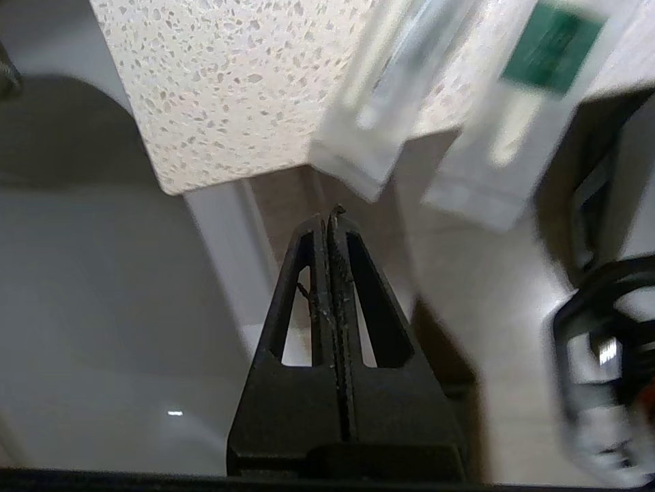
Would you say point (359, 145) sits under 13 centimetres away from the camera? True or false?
false
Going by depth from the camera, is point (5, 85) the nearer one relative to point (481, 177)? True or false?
false
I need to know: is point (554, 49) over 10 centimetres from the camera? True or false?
true
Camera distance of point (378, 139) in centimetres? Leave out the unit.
19.8
